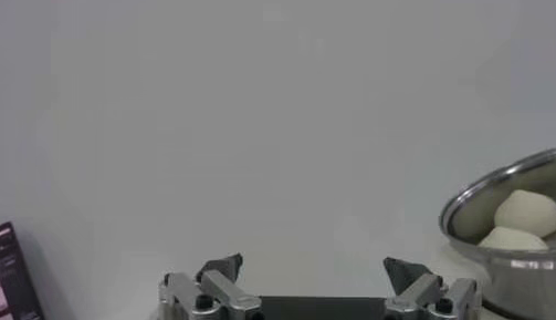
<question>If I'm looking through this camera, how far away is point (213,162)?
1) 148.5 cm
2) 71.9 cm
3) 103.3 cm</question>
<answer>2</answer>
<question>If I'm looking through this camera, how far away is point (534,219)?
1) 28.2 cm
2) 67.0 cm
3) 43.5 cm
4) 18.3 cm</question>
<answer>3</answer>
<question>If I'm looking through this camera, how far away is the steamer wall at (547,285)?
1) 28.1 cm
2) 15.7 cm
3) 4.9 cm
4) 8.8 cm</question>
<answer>1</answer>
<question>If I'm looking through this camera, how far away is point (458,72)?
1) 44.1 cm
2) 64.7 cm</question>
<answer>2</answer>
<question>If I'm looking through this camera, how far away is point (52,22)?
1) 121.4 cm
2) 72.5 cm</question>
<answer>2</answer>
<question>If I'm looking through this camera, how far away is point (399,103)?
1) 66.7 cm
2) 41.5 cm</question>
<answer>1</answer>
